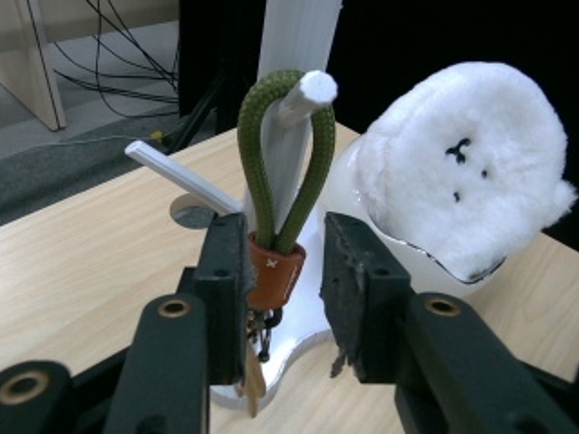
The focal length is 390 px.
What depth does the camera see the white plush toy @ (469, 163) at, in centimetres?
The depth is 26.1 centimetres.
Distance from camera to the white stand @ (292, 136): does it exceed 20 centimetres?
nope
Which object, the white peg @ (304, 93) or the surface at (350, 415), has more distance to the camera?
The more distant is the surface at (350, 415).
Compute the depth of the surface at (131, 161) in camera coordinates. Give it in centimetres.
Approximately 138.4 centimetres.
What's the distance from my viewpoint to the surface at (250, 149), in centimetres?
Estimated at 9.7 centimetres.
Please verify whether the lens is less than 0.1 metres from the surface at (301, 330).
nope
